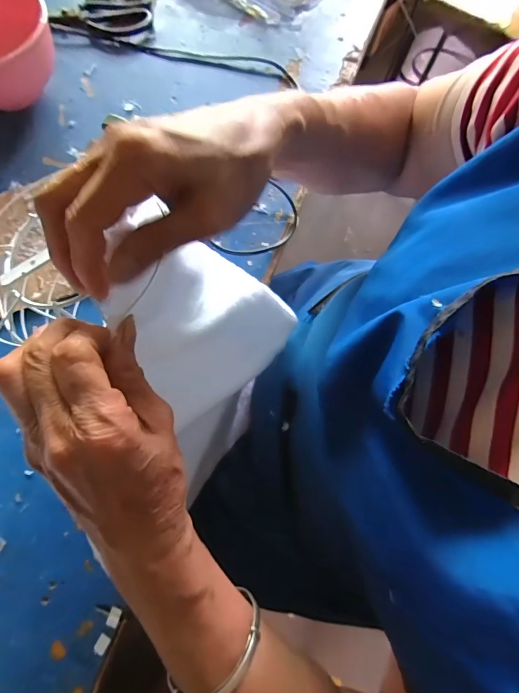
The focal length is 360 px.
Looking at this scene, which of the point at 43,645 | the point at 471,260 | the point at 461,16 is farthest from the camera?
the point at 461,16

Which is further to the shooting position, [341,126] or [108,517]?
[341,126]

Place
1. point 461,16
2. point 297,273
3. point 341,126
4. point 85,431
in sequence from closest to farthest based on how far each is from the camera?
point 85,431 < point 341,126 < point 297,273 < point 461,16

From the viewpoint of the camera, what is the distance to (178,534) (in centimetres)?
18.0

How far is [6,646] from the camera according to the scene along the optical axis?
25.9 centimetres

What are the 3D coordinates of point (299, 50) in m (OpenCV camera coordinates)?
(0.048, -0.389, 0.474)

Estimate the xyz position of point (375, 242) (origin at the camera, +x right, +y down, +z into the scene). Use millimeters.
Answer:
(361, -333, 1190)

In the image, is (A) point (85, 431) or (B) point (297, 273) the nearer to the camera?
(A) point (85, 431)

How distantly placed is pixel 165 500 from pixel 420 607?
0.408 feet

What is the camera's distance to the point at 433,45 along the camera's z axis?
1.371 m

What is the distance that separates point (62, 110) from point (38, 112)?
0.027 meters

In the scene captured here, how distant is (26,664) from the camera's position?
257 mm

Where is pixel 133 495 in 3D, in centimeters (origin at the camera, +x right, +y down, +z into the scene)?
(-5.8, 6.8, 16.1)

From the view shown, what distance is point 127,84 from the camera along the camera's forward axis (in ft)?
1.438

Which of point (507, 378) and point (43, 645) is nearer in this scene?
point (507, 378)

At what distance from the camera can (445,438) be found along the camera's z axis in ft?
0.573

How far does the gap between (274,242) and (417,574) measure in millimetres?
310

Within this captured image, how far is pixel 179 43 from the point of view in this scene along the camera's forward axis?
0.460 meters

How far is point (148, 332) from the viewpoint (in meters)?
0.203

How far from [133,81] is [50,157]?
0.490 feet

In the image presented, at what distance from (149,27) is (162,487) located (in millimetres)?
580

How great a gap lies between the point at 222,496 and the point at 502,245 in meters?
0.324

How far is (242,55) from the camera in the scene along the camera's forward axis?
1.502ft
